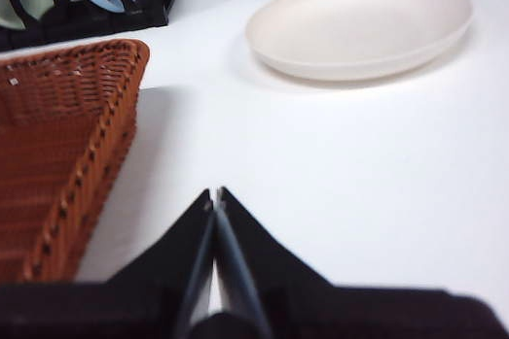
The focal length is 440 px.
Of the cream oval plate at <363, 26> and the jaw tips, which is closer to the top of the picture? The cream oval plate at <363, 26> is nearer the top of the picture than the jaw tips.
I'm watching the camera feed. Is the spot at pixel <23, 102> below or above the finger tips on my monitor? In the photo, the spot at pixel <23, 102> is above the finger tips.
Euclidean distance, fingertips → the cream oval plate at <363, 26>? 369 millimetres in a straight line.
